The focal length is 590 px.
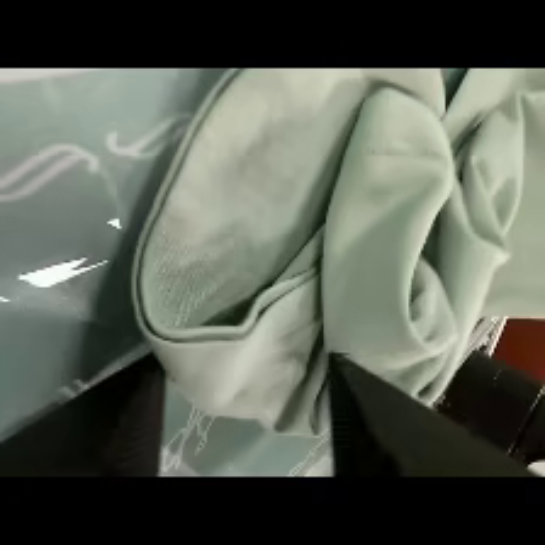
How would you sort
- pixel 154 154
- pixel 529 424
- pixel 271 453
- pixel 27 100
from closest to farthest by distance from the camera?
pixel 27 100 < pixel 154 154 < pixel 271 453 < pixel 529 424

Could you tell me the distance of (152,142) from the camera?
13.9cm

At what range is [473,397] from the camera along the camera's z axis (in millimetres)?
525

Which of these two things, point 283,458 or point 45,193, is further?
point 283,458

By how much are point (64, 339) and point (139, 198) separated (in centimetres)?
3.9

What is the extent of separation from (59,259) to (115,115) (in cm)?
3.5

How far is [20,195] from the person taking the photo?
119mm

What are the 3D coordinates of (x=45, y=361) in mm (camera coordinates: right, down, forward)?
(-51, 19, 143)

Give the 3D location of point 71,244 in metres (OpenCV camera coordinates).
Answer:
(-0.041, -0.008, 0.133)

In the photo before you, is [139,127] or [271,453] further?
[271,453]

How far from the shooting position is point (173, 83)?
13.6cm

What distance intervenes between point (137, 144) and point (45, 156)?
0.078ft

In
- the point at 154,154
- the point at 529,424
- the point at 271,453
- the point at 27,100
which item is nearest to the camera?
the point at 27,100

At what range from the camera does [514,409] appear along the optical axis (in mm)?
503

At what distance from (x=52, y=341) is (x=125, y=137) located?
2.06 inches

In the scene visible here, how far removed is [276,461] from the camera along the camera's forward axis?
297mm

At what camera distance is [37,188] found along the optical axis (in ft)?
0.395

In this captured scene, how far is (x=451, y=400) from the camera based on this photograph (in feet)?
1.761

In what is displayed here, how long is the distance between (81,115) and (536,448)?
487 millimetres

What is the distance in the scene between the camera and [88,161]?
12.7 cm

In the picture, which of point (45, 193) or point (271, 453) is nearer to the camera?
point (45, 193)

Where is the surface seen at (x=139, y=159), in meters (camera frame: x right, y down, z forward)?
(-0.027, -0.029, 0.138)

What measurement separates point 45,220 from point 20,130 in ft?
0.067
